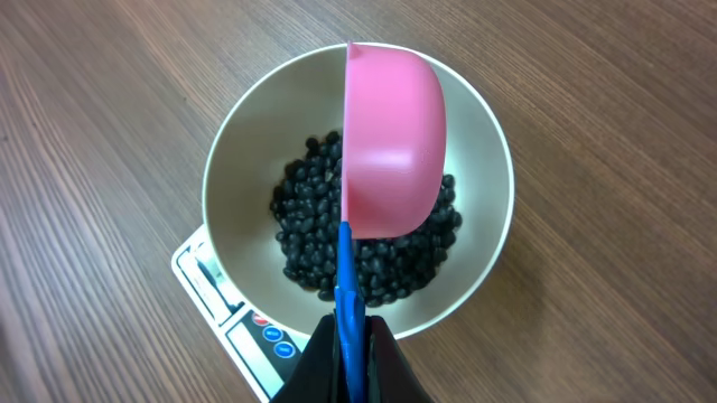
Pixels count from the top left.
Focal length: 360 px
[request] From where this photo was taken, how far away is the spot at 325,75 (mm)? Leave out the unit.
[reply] 227
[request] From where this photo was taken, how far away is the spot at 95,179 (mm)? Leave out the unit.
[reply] 341
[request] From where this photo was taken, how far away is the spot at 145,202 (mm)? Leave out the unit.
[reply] 326
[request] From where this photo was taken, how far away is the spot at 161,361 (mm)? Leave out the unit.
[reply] 289
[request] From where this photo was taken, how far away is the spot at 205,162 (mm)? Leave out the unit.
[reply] 326
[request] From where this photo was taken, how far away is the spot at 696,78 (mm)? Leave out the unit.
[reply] 278
